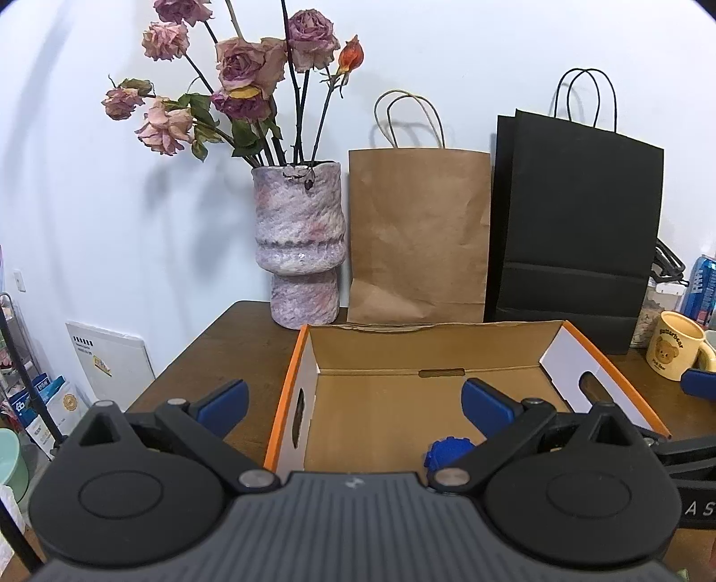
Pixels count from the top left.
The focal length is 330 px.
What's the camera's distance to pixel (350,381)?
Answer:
15 inches
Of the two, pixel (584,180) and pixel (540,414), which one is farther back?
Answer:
Pixel (584,180)
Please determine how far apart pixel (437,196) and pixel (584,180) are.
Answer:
8 inches
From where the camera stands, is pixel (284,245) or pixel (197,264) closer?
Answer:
Pixel (284,245)
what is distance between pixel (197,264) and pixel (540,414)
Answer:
26 inches
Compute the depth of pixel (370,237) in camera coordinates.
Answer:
19 inches
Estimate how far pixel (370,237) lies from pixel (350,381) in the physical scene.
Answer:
8 inches
